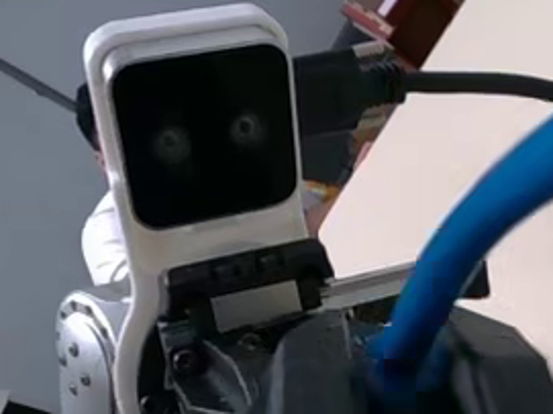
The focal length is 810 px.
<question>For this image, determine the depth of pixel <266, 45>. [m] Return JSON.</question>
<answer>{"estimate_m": 0.179}</answer>
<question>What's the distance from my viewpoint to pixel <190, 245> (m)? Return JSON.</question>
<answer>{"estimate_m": 0.185}</answer>
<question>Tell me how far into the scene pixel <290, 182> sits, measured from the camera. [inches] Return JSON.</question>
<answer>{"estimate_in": 7.5}</answer>
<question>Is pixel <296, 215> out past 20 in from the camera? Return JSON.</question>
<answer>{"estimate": false}</answer>
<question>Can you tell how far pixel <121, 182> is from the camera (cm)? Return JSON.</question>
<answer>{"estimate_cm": 17.8}</answer>
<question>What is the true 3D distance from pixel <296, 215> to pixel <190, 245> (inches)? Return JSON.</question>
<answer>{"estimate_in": 1.0}</answer>
